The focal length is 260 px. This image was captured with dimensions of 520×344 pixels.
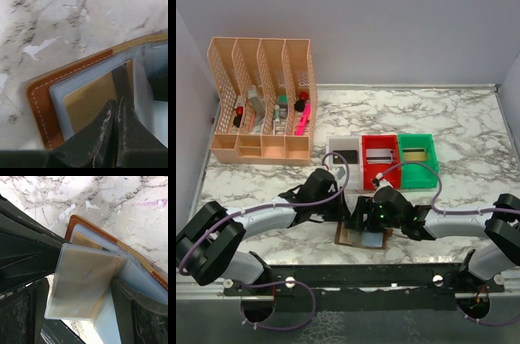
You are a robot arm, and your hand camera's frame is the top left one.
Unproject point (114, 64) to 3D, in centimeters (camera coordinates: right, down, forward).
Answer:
(1.9, -1.2, 16.4)

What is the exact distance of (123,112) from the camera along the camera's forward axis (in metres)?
0.12

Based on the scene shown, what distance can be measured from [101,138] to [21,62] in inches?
2.78

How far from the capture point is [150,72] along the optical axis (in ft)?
0.58

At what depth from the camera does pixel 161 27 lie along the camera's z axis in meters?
0.18

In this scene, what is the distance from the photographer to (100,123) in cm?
10.4

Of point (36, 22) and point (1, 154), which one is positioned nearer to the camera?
point (1, 154)

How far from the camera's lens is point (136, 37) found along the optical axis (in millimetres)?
171

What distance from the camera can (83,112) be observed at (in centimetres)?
16.7

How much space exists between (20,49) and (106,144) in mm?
75

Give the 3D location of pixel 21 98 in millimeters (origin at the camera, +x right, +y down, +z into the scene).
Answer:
(-32, 7, 149)

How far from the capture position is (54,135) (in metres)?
0.16

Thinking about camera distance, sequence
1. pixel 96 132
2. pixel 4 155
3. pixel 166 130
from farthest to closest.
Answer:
pixel 166 130 → pixel 96 132 → pixel 4 155

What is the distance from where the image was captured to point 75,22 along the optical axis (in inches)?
5.82

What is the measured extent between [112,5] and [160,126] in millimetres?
105

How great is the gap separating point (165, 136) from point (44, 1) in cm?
14.3

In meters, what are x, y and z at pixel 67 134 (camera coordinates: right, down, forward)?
(-0.009, 0.031, 0.167)

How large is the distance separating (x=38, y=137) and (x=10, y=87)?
36 mm

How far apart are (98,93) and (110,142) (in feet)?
0.25

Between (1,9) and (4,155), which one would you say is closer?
(4,155)

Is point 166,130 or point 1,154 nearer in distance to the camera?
point 1,154

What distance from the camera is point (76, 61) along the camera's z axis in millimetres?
157

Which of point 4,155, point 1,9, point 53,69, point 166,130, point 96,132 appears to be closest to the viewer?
point 4,155
